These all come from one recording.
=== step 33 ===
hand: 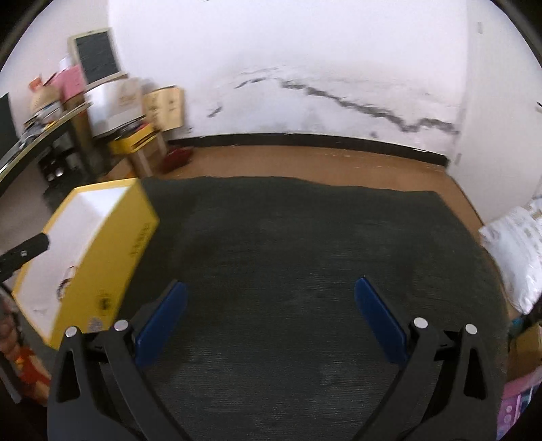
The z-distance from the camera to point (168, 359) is 8 in.
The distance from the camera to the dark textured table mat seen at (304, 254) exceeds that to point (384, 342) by 9 in.
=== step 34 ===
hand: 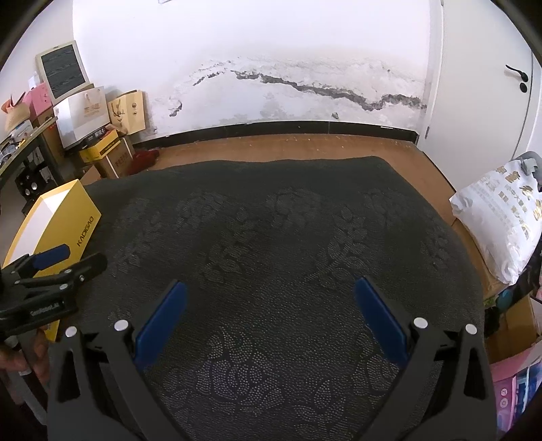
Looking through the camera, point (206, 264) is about 10 in away.
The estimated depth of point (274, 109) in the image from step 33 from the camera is 53 in.
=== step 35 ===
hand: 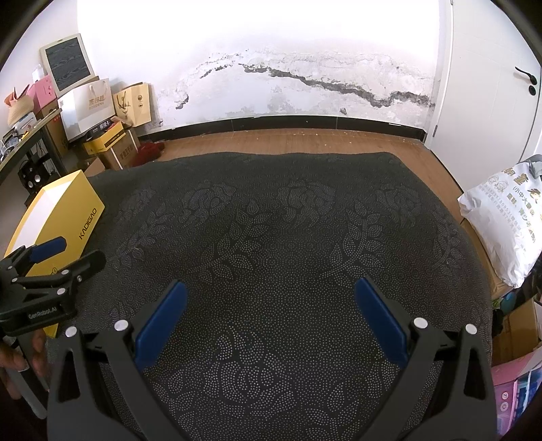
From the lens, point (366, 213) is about 11 in away.
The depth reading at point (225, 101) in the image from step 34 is 51 in.
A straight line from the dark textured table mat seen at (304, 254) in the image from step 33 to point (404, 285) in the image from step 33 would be 6 in long.
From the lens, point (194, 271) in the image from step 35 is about 10 in away.
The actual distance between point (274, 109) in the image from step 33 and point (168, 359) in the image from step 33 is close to 60 in.
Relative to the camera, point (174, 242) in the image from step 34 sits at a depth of 12 in.
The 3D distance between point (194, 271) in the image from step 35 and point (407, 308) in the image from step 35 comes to 10 in.
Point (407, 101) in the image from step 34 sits 46 in from the camera.
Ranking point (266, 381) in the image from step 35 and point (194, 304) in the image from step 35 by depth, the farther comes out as point (194, 304) in the image from step 35.
